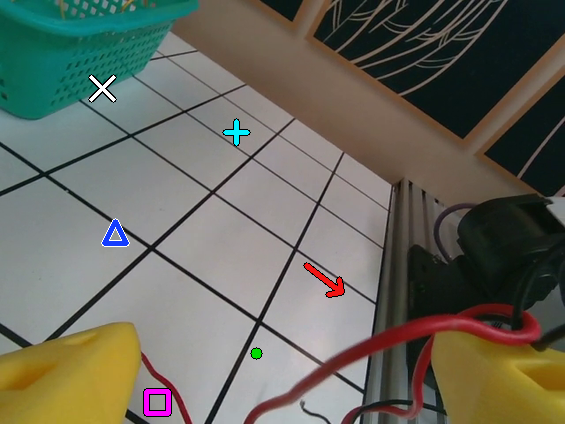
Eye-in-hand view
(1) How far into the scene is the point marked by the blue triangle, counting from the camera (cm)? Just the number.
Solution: 26.0
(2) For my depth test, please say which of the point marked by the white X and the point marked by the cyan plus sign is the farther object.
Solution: point marked by the cyan plus sign
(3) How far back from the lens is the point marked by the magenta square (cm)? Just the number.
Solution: 19.7
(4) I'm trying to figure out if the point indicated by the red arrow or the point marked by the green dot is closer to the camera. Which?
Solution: point marked by the green dot
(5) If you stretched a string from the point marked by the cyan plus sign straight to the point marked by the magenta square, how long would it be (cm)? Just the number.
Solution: 33.6
